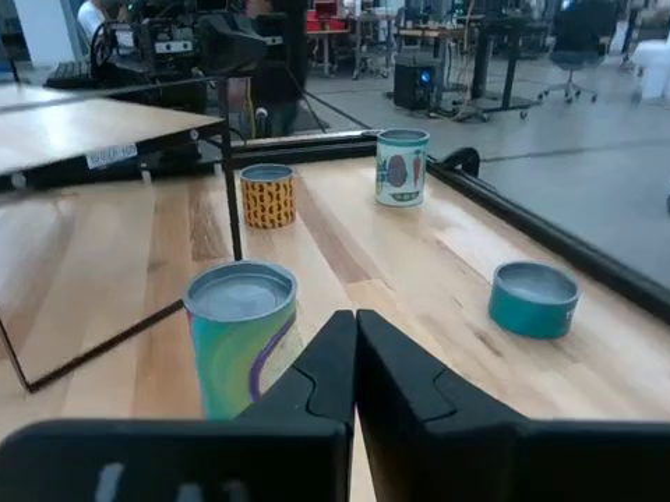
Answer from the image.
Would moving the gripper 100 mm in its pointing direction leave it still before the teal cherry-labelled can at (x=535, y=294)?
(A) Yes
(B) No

A

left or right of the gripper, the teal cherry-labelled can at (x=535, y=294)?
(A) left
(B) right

B

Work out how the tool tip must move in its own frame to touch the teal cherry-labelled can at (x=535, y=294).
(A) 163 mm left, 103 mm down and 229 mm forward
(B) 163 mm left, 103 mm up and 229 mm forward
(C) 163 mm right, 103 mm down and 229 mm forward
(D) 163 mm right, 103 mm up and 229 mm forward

C

